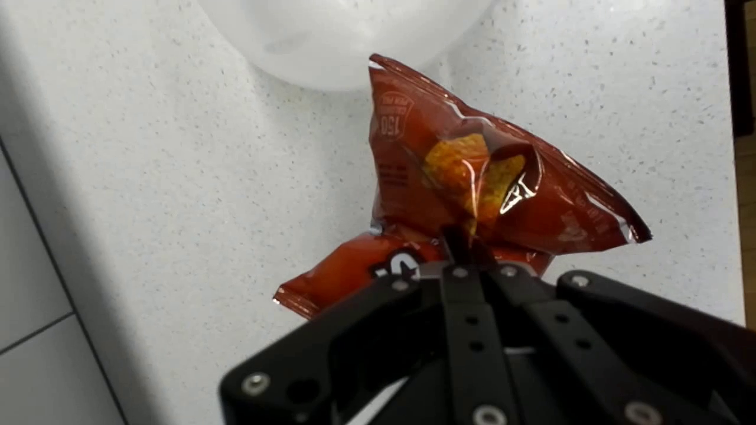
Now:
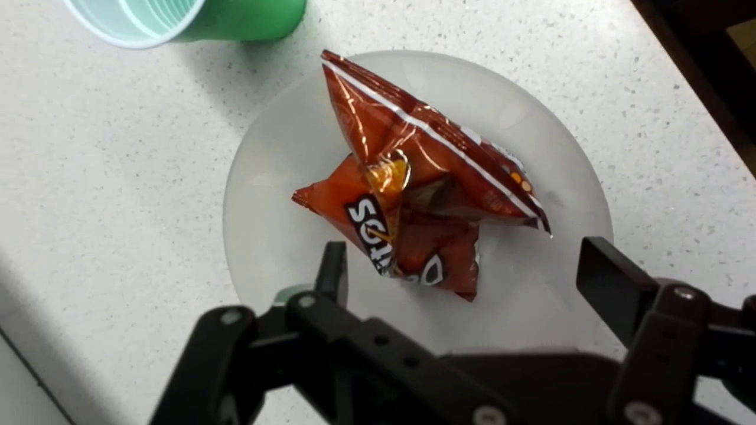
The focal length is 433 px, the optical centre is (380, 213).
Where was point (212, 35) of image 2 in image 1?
out of view
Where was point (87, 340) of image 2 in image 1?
out of view
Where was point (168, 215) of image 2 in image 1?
out of view
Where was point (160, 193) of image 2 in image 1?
out of view
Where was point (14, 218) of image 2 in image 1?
out of view
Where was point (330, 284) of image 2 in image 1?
on the gripper
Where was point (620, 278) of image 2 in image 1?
on the gripper
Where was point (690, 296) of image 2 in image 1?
on the gripper
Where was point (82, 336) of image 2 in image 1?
out of view
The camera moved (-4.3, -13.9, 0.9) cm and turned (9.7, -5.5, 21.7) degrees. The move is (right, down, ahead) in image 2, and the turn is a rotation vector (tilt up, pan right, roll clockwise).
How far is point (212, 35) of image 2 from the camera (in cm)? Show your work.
Match in image 1: out of view, so can't triangulate
Depth by eye ≈ 22.1 cm
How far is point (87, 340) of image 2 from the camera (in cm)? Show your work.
Match in image 1: out of view, so can't triangulate
Depth by eye ≈ 43.6 cm
